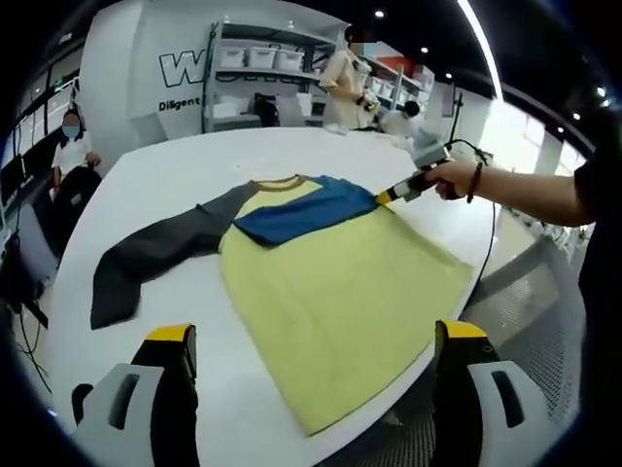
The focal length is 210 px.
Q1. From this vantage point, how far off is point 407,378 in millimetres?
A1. 159

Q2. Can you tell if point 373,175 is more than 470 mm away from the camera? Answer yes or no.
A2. Yes.

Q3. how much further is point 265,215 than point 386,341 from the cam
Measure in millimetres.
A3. 146

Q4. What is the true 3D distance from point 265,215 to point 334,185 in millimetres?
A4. 203

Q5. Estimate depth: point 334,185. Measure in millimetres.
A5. 474

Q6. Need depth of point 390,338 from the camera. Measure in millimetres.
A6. 198

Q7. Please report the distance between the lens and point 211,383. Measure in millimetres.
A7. 131

